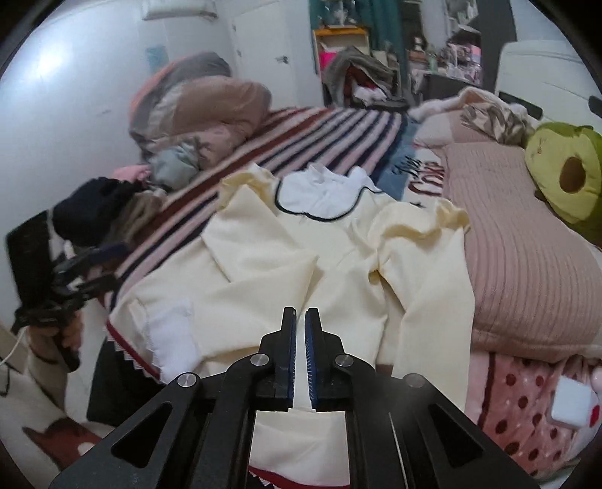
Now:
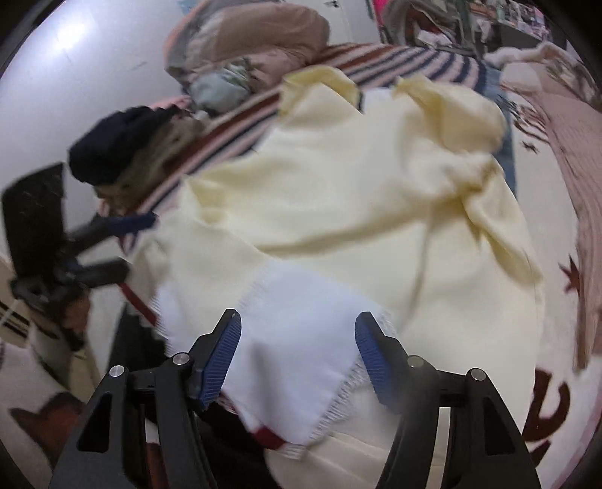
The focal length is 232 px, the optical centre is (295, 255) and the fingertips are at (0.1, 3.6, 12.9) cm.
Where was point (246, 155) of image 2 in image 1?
[194, 234]
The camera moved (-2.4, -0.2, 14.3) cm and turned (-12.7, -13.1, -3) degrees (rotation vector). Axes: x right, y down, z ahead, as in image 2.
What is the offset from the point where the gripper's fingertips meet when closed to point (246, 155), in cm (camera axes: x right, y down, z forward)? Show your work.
In image 1: (194, 234)
Lens distortion: too large to triangulate
Depth by eye: about 30.9 cm
Right of the camera: about -7.2 cm
Down from the camera: about -14.6 cm
From the fingertips = (right, down, depth) - fingertips = (-7.2, -14.6, 30.9) - (0.1, 3.6, 12.9) = (-7.3, -18.2, 18.0) cm
If I closed now, would that point be between the fingertips? no
